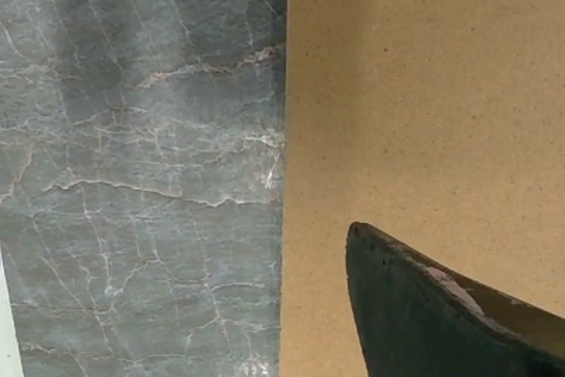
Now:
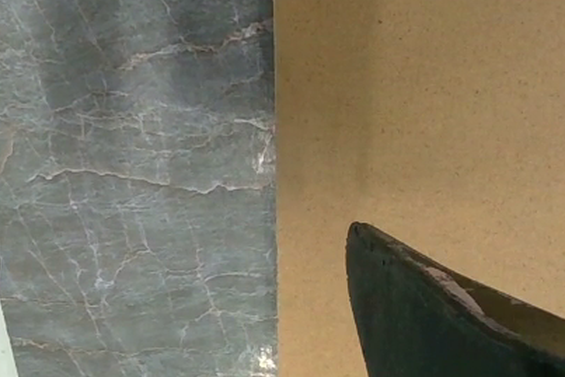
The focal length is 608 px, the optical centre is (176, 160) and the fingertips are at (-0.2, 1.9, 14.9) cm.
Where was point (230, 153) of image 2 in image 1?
[240, 168]
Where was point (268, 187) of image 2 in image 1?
[275, 201]
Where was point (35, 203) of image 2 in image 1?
[50, 212]
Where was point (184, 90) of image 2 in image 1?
[199, 108]
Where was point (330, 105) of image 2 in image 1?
[336, 126]
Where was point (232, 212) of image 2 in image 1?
[240, 224]
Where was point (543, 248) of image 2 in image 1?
[533, 265]
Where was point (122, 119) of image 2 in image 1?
[138, 134]
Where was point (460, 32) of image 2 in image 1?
[460, 62]
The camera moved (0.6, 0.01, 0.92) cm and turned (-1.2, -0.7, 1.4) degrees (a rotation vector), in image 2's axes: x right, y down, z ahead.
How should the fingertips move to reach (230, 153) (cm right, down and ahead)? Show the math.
In image 1: (240, 168)
Lens distortion: small
Corrected for the turn = (240, 168) rotated by (1.2, 0.7, -1.4) degrees = (248, 154)
Disparity in x = 248 - 230 = 18 px
Pixels from centre = 248 - 176 = 72 px
Depth = (focal length × move right - pixels from centre × move ahead) / disparity = (608 × 0.6 - 72 × 0.92) / 18 = (364.8 - 66.24) / 18 = 298.56 / 18 = 16.6 cm
Right of the camera = (x - centre x) × depth / focal length = (230 - 176) × 16.6 / 608 = 1.5 cm
Down from the camera = (y - centre y) × depth / focal length = (153 - 160) × 16.6 / 608 = -0.2 cm
Offset = (right, down, depth) - fingertips = (1.5, -0.2, 16.6) - (-0.2, 1.9, 14.9) = (1.7, -2.1, 1.7) cm
Between the fingers? no
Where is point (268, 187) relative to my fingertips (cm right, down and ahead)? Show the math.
In image 1: (275, 201)
Lens distortion: small
Corrected for the turn = (275, 201) rotated by (1.2, 0.7, -1.4) degrees = (283, 186)
Disparity in x = 283 - 268 = 15 px
Pixels from centre = 283 - 176 = 107 px
Depth = (focal length × move right - pixels from centre × move ahead) / disparity = (608 × 0.6 - 107 × 0.92) / 15 = (364.8 - 98.44) / 15 = 266.36 / 15 = 17.8 cm
Right of the camera = (x - centre x) × depth / focal length = (268 - 176) × 17.8 / 608 = 2.7 cm
Down from the camera = (y - centre y) × depth / focal length = (187 - 160) × 17.8 / 608 = 0.8 cm
Offset = (right, down, depth) - fingertips = (2.7, 0.8, 17.8) - (-0.2, 1.9, 14.9) = (2.9, -1.1, 2.9) cm
Between the fingers? no
